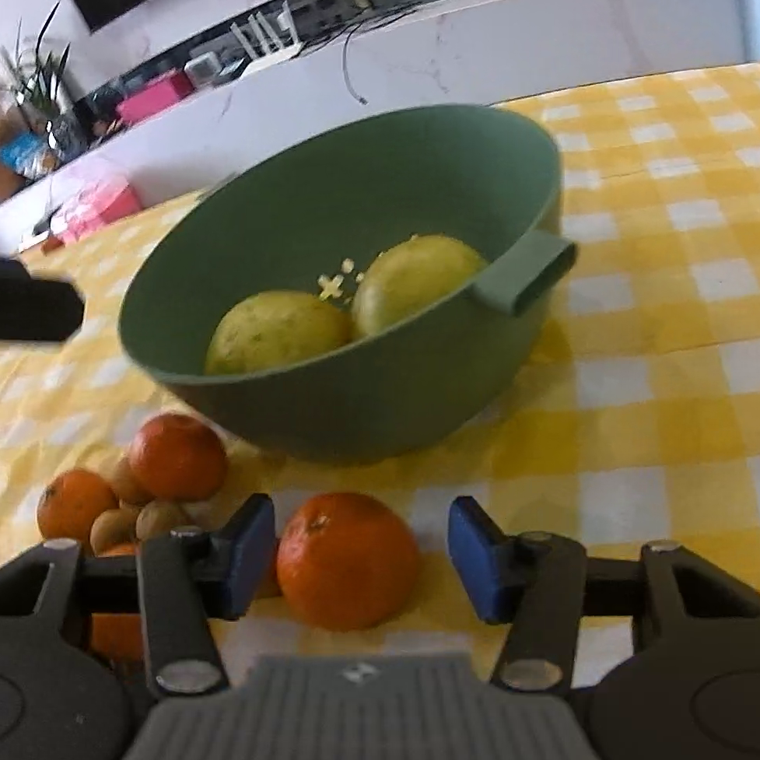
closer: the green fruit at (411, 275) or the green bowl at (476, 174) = green fruit
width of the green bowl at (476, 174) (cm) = 14
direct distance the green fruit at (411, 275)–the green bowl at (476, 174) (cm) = 9
